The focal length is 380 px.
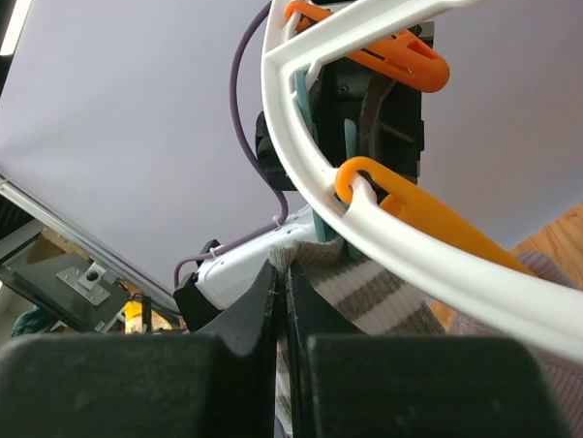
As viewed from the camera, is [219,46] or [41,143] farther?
[41,143]

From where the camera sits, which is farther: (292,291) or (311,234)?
(311,234)

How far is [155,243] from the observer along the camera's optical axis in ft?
2.798

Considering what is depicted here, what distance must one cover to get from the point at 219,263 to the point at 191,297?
0.189ft

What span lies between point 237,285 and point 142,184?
1.556 feet

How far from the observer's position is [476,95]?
616 millimetres

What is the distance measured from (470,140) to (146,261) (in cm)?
73.0

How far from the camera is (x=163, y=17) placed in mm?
634

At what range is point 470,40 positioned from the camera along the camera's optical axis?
581mm

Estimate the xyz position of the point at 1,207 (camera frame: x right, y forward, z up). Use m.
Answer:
(-2.898, 3.657, 0.111)

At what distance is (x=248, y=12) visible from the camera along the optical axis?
2.000 feet

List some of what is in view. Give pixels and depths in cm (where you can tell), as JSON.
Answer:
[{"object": "grey striped sock", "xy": [368, 294], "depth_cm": 16.1}, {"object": "hanger", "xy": [271, 102]}]

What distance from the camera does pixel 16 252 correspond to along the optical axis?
13.243ft

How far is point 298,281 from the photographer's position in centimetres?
11.2

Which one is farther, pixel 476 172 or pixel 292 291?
pixel 476 172

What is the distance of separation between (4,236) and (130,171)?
4303 millimetres

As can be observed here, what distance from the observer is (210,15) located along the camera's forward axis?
2.036 ft

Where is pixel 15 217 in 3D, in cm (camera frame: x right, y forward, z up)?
(-297.4, 394.2, 1.5)
